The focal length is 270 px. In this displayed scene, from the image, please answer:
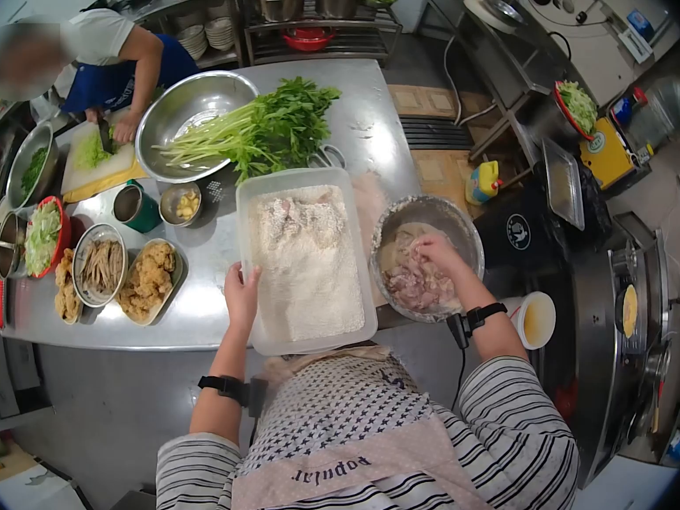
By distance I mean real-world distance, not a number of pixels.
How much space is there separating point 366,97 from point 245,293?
2.155ft

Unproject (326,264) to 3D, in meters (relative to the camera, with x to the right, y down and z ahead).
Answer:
(-0.030, 0.021, 0.592)

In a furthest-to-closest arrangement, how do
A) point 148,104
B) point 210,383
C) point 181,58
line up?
point 181,58, point 148,104, point 210,383

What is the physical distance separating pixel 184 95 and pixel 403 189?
655 millimetres

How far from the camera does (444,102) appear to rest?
5.548 feet

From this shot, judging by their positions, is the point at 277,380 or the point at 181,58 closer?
the point at 277,380

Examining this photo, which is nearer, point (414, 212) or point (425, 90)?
point (414, 212)

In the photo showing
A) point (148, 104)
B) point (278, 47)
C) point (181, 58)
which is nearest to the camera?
point (148, 104)

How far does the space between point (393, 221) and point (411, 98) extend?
1520mm

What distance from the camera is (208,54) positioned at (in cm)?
143.8

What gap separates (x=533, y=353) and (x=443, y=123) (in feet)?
5.737

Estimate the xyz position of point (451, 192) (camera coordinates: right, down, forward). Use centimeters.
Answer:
(70.7, -38.9, 158.5)

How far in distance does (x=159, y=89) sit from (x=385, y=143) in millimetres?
773

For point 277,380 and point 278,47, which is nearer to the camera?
point 277,380

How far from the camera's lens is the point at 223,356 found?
1.279 feet

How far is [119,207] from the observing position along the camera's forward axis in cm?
50.7

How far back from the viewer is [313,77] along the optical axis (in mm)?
733

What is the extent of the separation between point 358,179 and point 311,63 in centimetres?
47.1

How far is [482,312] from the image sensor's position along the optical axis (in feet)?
1.402

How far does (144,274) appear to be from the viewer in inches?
20.40

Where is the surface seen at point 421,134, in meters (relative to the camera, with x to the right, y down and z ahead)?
(0.564, -0.813, 1.664)

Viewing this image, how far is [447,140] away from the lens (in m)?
1.674

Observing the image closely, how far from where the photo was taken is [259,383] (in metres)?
0.413
